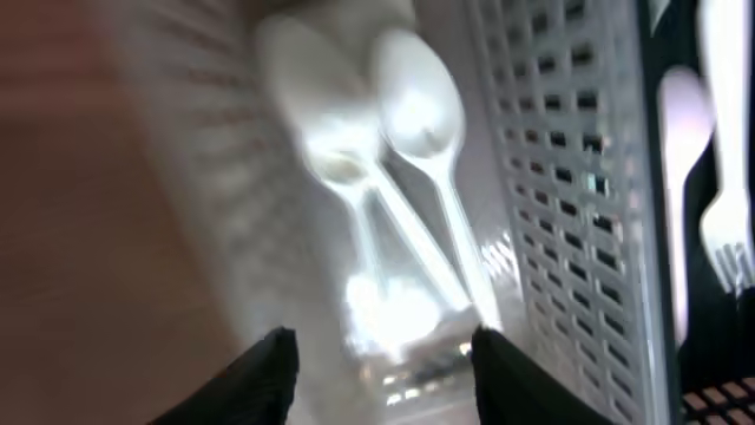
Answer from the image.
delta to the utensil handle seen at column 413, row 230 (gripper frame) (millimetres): right 19, down 33, forward 121
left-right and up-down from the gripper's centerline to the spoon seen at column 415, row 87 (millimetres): right 18, up 44
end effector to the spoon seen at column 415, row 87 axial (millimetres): 129
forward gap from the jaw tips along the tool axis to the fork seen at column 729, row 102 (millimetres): 140
